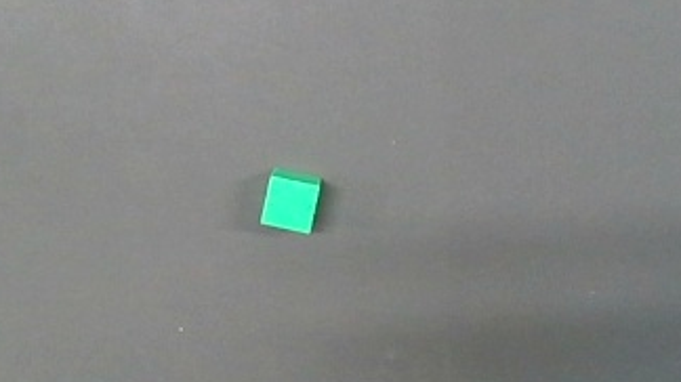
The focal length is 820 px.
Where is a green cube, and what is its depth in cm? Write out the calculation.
Location: (291, 202)
Opposite edges: (286, 231), (296, 176)
Apparent size = √((296 - 286)² + (231 - 176)²) = 56 px
Real size ≈ 4.1 cm
Distance = focal length · real size / apparent size = 820 · 4.1 / 56 = 60.0 cm
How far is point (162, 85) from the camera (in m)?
0.583
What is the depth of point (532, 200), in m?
0.596
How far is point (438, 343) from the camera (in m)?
0.615
